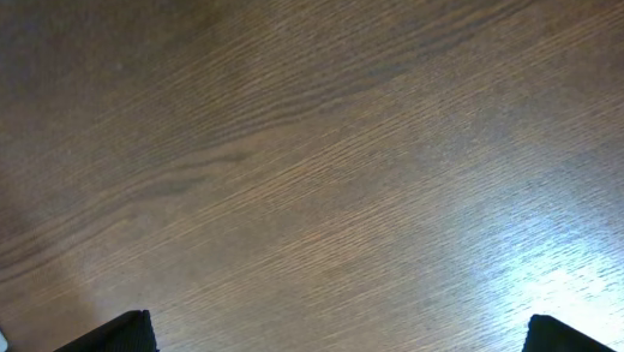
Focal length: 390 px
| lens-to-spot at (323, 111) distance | 267 mm. |
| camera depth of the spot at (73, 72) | 286 mm. |
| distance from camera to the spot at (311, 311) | 290 mm. |
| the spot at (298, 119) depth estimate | 270 mm. |
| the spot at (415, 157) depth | 264 mm. |
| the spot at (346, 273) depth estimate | 282 mm. |
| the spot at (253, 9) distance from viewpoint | 263 mm. |
